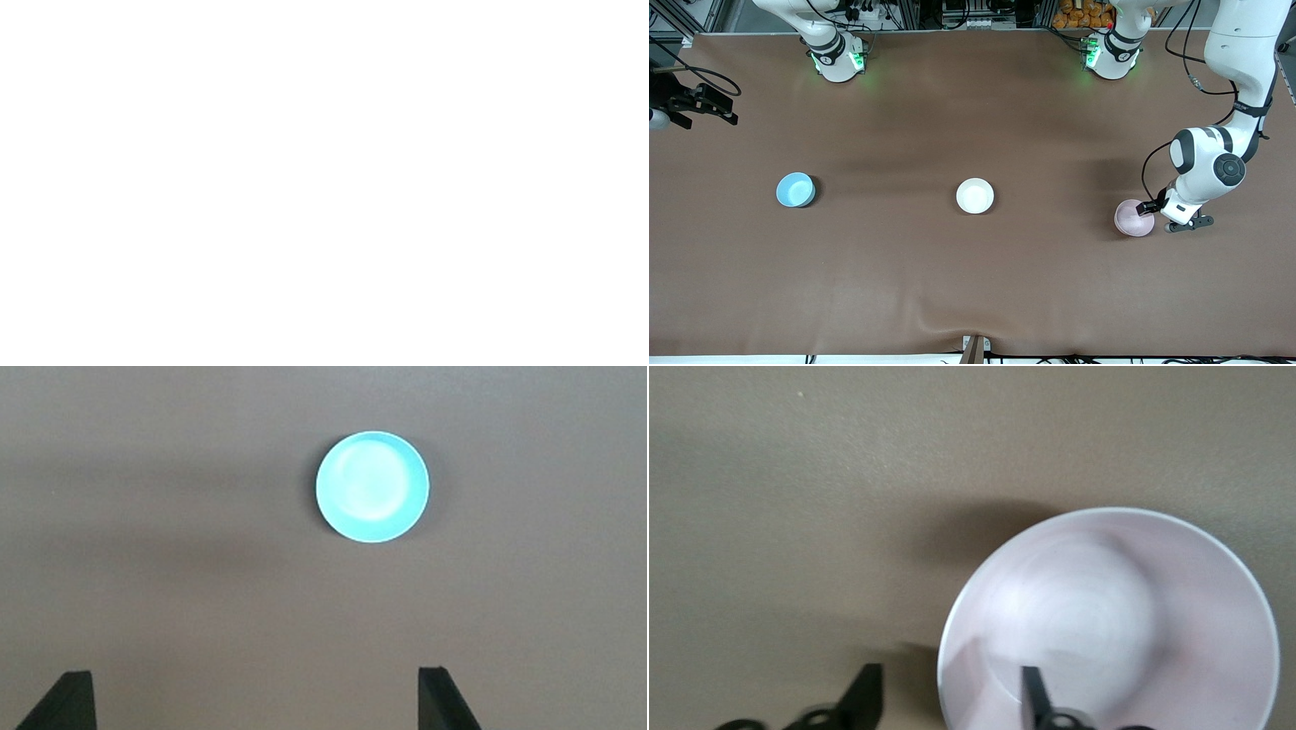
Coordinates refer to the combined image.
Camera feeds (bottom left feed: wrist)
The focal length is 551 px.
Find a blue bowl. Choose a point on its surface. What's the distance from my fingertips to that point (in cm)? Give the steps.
Where the fingertips would meet: pixel (256, 678), depth: about 16.4 cm
Blue bowl: pixel (370, 487), depth: about 62.6 cm
Forward = object depth - fingertip depth = 62.6 - 16.4 = 46.2 cm
Right of the fingertips: about 10.0 cm
Down from the fingertips: about -4.9 cm
Straight-line distance = sqrt(forward^2 + right^2 + down^2) = sqrt(46.2^2 + 10.0^2 + (-4.9)^2) = 47.5 cm
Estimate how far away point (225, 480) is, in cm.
64.3
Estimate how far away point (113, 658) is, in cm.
68.5
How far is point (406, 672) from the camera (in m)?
0.673
